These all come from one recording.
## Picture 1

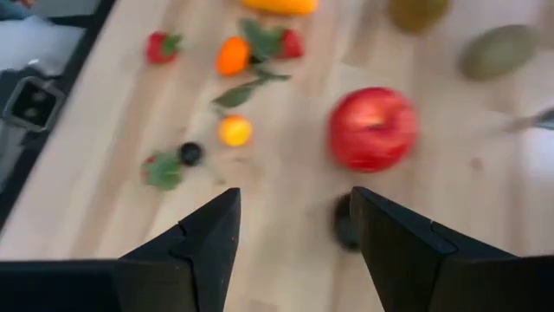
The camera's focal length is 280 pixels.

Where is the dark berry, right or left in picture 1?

Left

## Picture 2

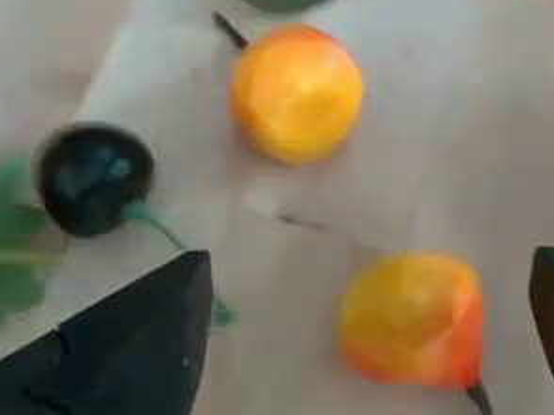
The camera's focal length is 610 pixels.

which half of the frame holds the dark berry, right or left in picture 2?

Left

